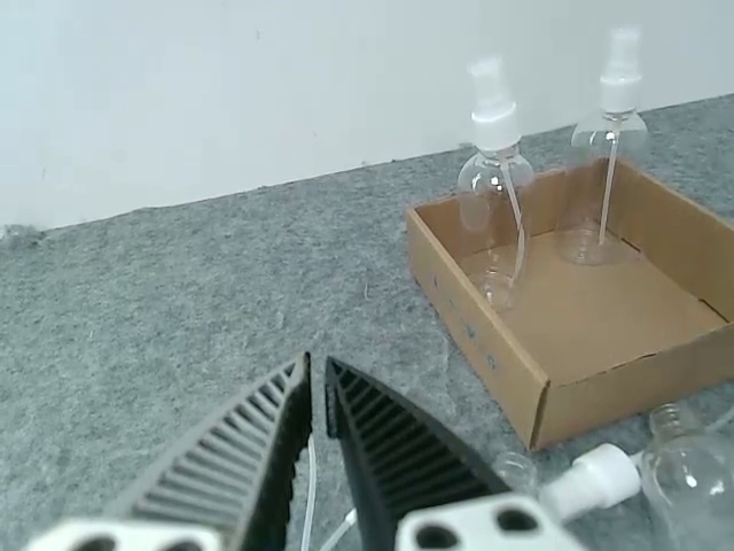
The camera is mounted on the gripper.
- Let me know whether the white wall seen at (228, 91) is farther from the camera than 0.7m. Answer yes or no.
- no
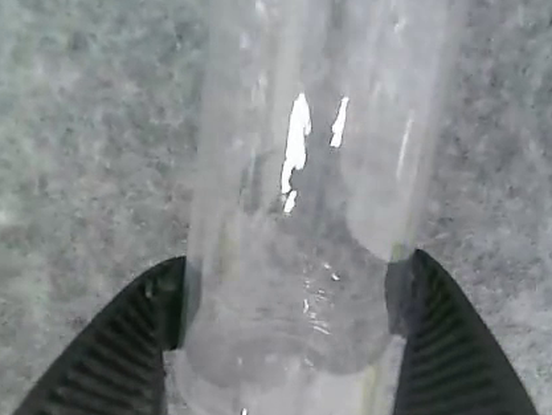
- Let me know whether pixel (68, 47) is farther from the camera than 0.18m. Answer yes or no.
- no
